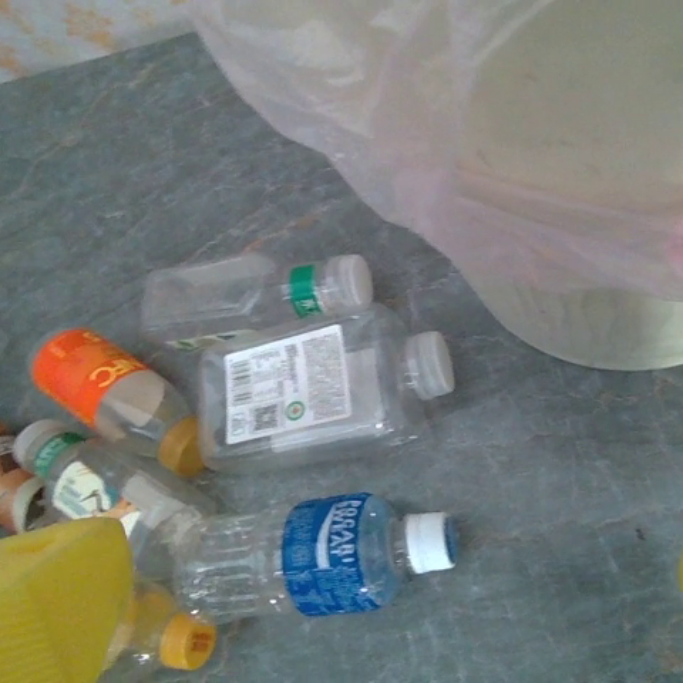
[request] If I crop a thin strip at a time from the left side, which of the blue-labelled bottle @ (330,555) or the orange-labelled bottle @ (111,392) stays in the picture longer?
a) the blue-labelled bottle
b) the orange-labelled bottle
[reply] a
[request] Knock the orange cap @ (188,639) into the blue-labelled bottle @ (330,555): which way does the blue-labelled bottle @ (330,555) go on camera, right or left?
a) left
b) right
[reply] b
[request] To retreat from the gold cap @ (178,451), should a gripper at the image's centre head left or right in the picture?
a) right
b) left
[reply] a
